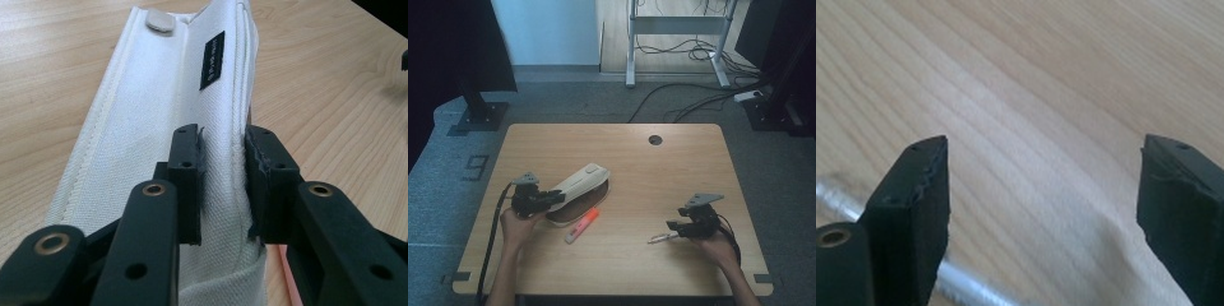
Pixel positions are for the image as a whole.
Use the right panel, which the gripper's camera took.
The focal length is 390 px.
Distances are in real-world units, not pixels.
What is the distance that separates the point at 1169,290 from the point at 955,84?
11.1cm

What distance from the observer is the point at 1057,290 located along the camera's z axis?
0.126m

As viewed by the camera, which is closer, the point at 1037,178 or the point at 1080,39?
the point at 1037,178

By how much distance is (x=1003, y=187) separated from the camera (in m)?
0.141

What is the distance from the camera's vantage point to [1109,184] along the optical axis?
0.459 feet

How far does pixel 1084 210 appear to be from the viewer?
5.36 inches

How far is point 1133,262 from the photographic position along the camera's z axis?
128mm

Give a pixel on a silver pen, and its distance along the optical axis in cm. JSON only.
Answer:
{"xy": [979, 296], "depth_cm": 11.8}

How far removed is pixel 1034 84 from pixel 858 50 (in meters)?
0.083

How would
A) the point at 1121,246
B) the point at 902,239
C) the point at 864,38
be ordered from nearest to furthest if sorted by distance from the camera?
the point at 902,239
the point at 1121,246
the point at 864,38

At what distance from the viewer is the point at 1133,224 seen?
0.437 ft

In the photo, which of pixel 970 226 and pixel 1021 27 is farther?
pixel 1021 27

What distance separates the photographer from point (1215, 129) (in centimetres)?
14.7

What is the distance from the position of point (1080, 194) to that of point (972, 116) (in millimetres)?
53

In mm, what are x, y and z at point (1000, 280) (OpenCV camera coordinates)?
(-6, 42, 128)

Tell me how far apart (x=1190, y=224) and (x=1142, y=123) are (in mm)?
78

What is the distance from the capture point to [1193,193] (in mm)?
76

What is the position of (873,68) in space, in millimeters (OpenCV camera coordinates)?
(-65, -37, 168)
